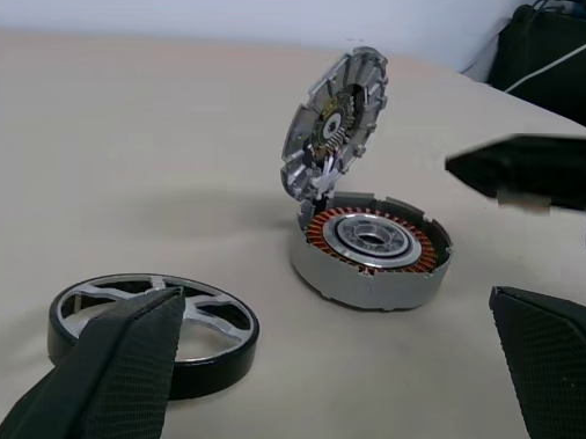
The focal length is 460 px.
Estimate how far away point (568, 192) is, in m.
0.192
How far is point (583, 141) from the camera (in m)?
0.180
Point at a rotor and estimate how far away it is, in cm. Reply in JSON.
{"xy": [212, 377], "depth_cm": 17.1}
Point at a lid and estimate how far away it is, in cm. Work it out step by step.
Position in the image: (336, 123)
Endpoints: (296, 199), (371, 49)
Span in pixels = √((371 - 296)² + (199 - 49)²) = 168 px
Real span ≈ 8.8 cm
Distance = focal length × real span / span in pixels = 460 × 8.8 / 168 = 24.1 cm
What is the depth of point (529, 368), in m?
0.088
